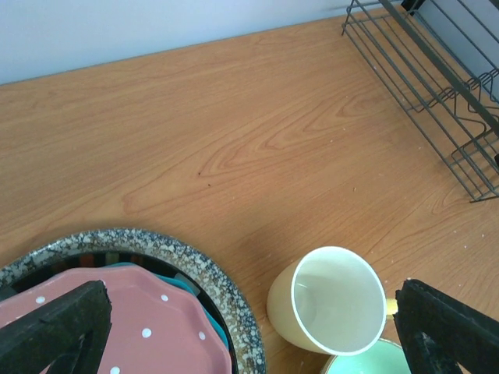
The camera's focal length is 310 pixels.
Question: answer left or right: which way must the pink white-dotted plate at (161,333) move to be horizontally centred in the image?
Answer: right

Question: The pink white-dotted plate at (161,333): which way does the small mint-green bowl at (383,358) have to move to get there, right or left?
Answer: left

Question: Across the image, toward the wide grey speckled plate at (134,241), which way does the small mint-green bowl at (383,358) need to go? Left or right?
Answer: left

